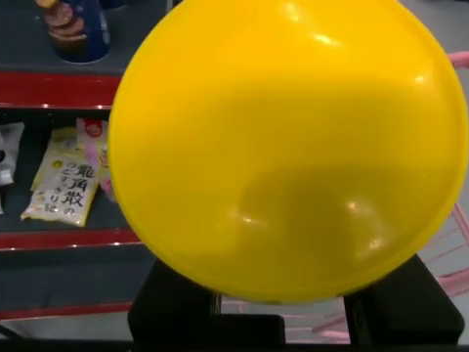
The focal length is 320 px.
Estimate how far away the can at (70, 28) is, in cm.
34.8
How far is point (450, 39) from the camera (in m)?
2.609
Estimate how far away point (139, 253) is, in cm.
107.1
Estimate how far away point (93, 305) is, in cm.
98.0
